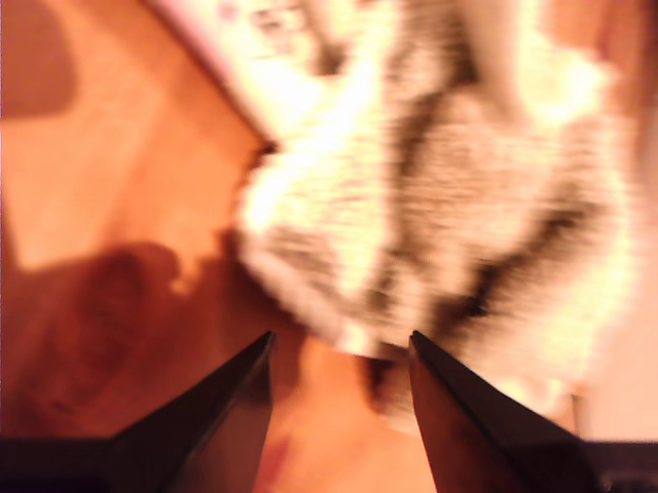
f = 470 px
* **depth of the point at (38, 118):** 10 centimeters
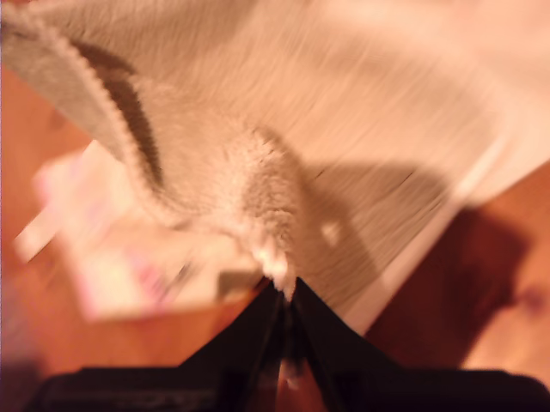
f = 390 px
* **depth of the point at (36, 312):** 33 centimeters
